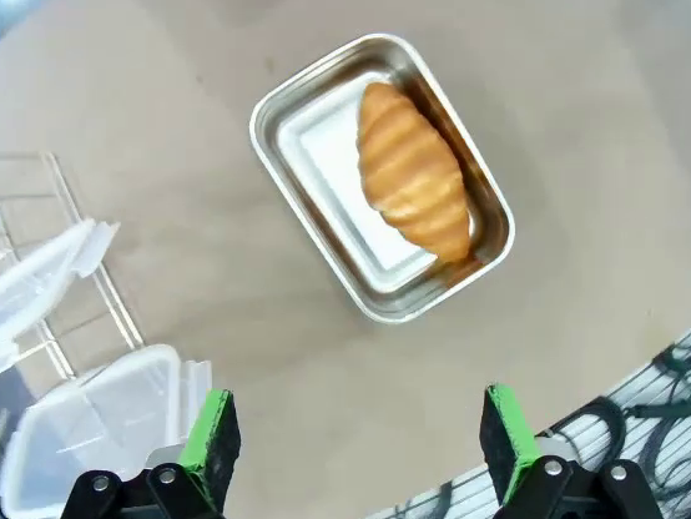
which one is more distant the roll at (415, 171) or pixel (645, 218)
It would be pixel (645, 218).
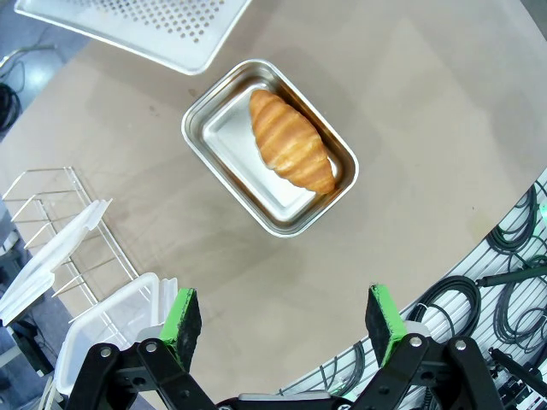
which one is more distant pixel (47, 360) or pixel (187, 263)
It would be pixel (47, 360).
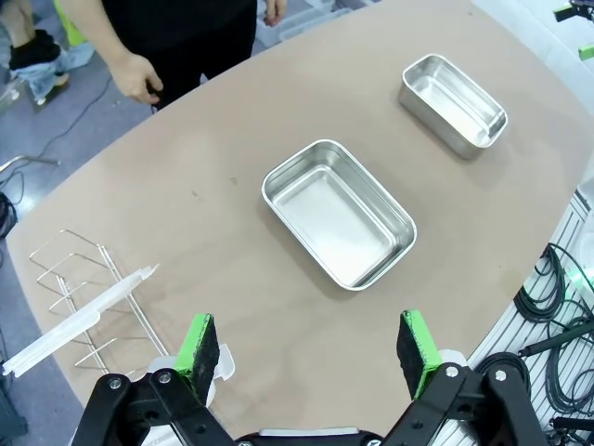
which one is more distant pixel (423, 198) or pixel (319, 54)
It would be pixel (319, 54).
